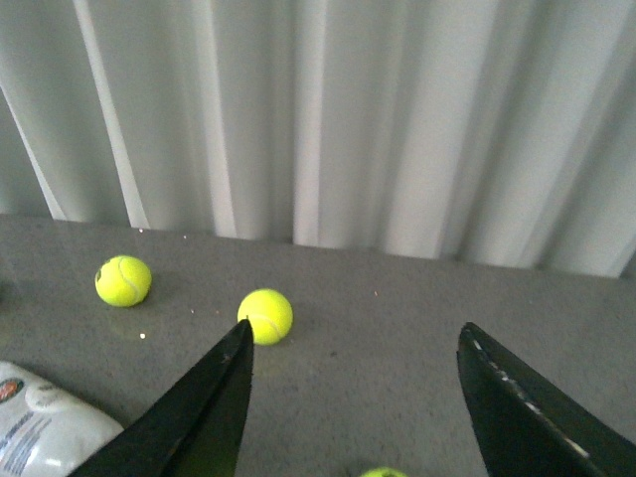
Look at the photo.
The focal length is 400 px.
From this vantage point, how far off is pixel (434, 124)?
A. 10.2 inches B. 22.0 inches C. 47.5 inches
B
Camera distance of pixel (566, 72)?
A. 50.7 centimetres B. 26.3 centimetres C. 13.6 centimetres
A
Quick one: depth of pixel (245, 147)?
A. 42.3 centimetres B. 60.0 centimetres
B
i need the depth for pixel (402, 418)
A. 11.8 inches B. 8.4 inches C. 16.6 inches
C
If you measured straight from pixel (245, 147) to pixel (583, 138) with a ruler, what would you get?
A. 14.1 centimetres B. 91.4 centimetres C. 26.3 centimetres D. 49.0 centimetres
D
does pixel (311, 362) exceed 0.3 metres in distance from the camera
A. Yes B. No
A
